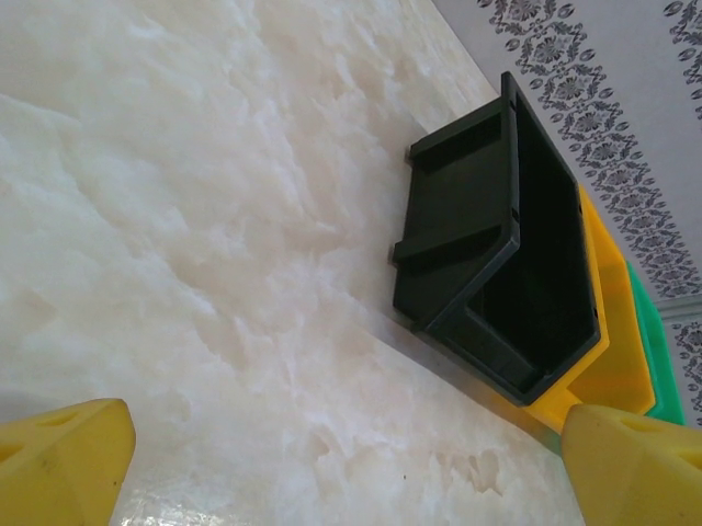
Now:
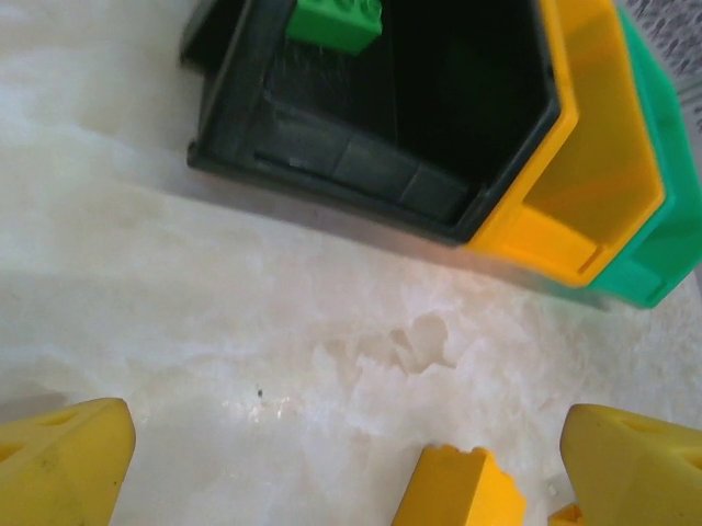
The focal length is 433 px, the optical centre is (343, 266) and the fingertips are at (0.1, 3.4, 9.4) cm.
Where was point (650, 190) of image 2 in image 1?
[646, 394]
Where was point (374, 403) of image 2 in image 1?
[457, 506]
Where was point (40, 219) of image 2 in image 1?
[329, 344]
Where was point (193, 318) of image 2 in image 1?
[380, 417]
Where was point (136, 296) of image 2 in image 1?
[360, 397]
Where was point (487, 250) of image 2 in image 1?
[538, 412]
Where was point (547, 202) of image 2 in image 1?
[580, 390]
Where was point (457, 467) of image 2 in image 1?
out of view
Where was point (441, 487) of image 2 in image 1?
out of view
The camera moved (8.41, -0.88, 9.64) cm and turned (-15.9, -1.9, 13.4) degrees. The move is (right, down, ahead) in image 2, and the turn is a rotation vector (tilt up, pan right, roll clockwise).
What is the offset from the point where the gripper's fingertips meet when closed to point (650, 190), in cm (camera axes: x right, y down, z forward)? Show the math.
In image 1: (646, 394)
Lens distortion: small, but there's too little parallax to triangulate reliably
Depth ≈ 23.5 cm
Right of the camera ≈ 16.9 cm
Down from the camera ≈ -4.2 cm
Offset = (right, down, depth) - fingertips = (16.9, -4.2, 23.5) - (0.1, 3.4, 9.4) = (16.8, -7.6, 14.1) cm
Between the fingers? no
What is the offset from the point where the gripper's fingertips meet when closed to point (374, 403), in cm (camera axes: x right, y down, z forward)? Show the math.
In image 1: (457, 506)
Lens distortion: small
Corrected for the turn = (457, 506) rotated by (15.9, 1.9, -13.4) degrees = (496, 339)
Parallax in x = 496 - 374 = 122 px
Pixels from centre = 496 - 343 = 153 px
Depth = (focal length * move right - pixels from centre * move ahead) / parallax = (433 * 8.41 - 153 * 9.64) / 122 = (3641.53 - 1474.92) / 122 = 2166.61 / 122 = 17.8 cm
Right of the camera = (x - centre x) * depth / focal length = (374 - 343) * 17.8 / 433 = 1.3 cm
Down from the camera = (y - centre y) * depth / focal length = (403 - 266) * 17.8 / 433 = 5.6 cm
Offset = (right, down, depth) - fingertips = (1.3, 5.6, 17.8) - (0.1, 3.4, 9.4) = (1.2, 2.2, 8.4) cm
Between the fingers? no
